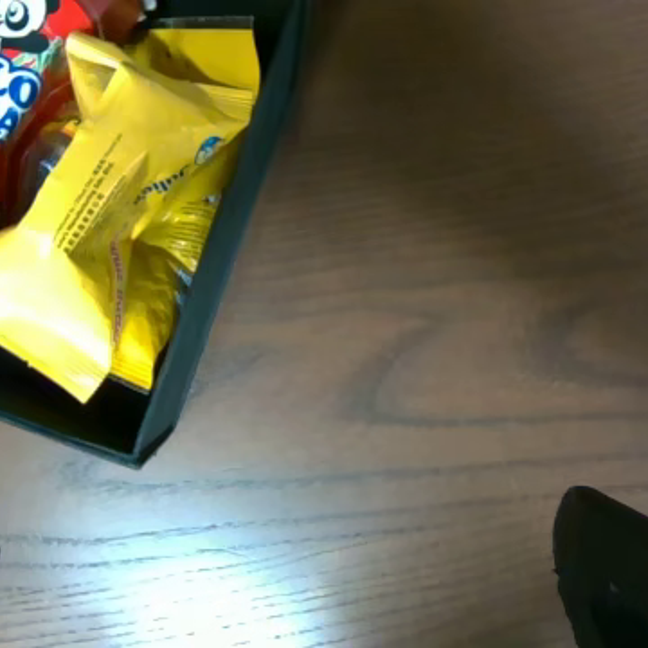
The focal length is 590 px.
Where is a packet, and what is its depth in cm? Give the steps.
Position in the image: (36, 287)
Endpoints: (5, 346), (164, 76)
Size in the image = √((164 − 5)² + (346 − 76)²) = 313 px
Physical size ≈ 11.2 cm
Depth = focal length × physical size ÷ size in the image = 590 × 11.2 ÷ 313 = 21.1 cm
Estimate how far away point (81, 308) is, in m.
0.199
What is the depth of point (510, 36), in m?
0.289
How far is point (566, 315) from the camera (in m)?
0.285
